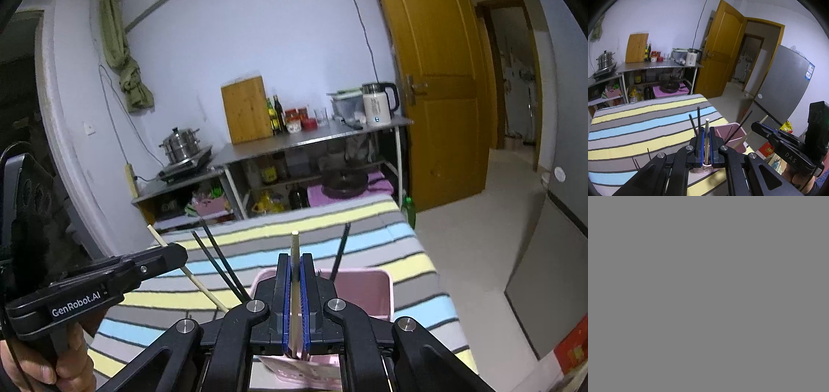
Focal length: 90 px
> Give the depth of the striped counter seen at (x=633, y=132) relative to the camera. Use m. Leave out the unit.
0.275
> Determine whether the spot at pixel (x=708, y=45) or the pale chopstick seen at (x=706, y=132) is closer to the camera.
pale chopstick seen at (x=706, y=132)
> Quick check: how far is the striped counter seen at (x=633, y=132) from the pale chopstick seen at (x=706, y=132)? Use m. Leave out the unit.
0.352
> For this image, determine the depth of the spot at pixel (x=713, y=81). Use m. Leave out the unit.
1.743
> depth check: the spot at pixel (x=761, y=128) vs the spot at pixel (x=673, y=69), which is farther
spot at pixel (x=673, y=69)
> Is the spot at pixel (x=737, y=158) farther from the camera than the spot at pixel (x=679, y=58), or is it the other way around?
spot at pixel (x=679, y=58)
